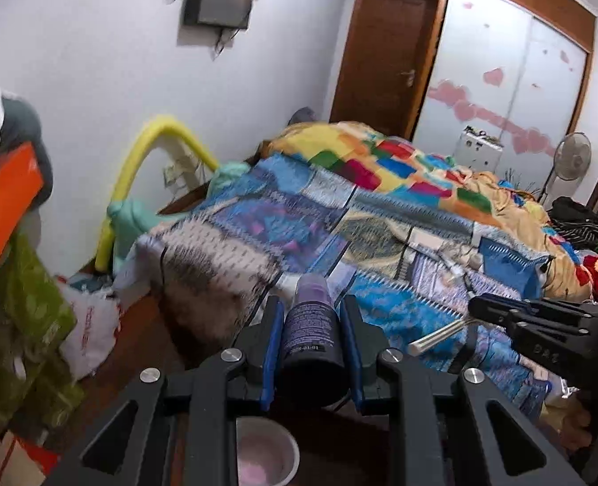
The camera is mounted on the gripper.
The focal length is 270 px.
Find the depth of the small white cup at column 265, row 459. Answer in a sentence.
In camera coordinates, the small white cup at column 265, row 459 has a depth of 54.5cm.
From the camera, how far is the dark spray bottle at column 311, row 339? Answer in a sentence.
The camera is separated from the dark spray bottle at column 311, row 339 by 9.0cm.
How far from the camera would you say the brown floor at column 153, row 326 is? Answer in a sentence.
The depth of the brown floor at column 153, row 326 is 82.9cm.
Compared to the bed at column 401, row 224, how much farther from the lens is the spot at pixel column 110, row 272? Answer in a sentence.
The distance from the camera to the spot at pixel column 110, row 272 exceeds that to the bed at column 401, row 224 by 25.0cm.
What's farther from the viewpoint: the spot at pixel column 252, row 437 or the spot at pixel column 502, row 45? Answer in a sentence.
Out of the spot at pixel column 252, row 437 and the spot at pixel column 502, row 45, the one further from the camera is the spot at pixel column 502, row 45.
